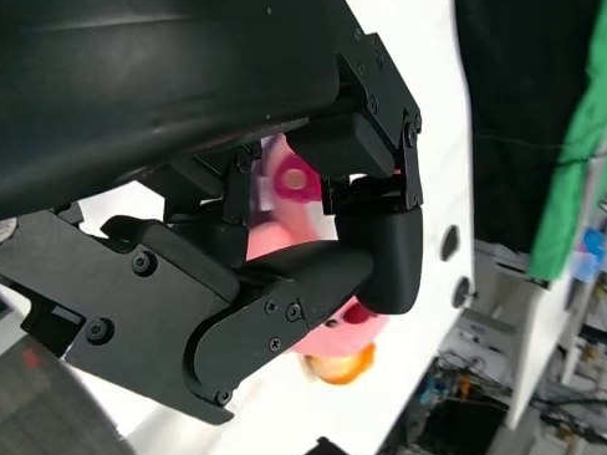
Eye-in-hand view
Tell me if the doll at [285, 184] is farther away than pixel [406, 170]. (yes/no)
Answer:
yes
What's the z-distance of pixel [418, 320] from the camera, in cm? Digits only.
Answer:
73
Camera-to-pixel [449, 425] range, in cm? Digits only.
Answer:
263
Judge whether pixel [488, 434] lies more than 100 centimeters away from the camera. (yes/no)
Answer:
yes
